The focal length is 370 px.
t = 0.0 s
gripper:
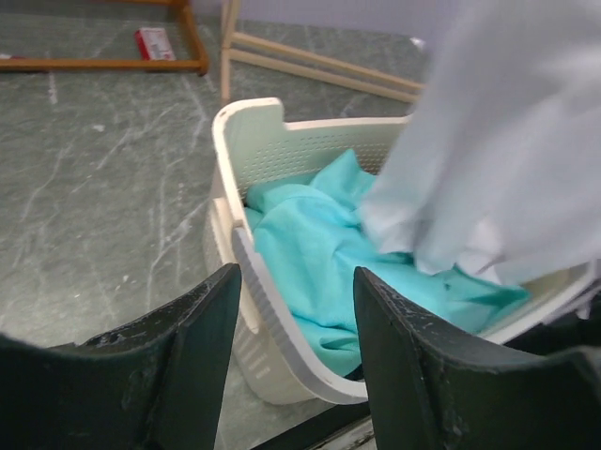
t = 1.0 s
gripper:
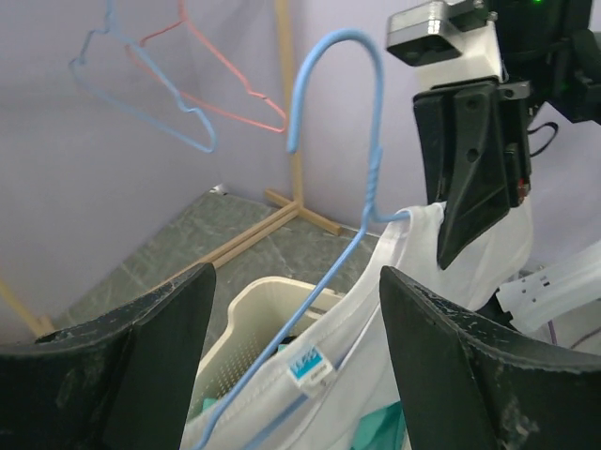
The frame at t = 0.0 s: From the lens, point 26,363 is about 37 mm away.
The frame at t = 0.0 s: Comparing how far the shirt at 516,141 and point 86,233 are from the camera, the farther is point 86,233.
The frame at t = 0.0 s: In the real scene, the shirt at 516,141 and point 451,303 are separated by 198 mm, point to point.
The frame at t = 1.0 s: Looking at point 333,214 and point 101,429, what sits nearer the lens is point 101,429.
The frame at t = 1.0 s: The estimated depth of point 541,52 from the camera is 283 mm.
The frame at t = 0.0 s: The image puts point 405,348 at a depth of 75 mm.
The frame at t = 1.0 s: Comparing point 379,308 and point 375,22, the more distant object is point 375,22.
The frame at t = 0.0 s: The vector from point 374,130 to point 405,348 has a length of 402 mm.
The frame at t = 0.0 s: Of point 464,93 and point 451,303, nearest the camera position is point 464,93.
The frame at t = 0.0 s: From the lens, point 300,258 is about 358 mm away.
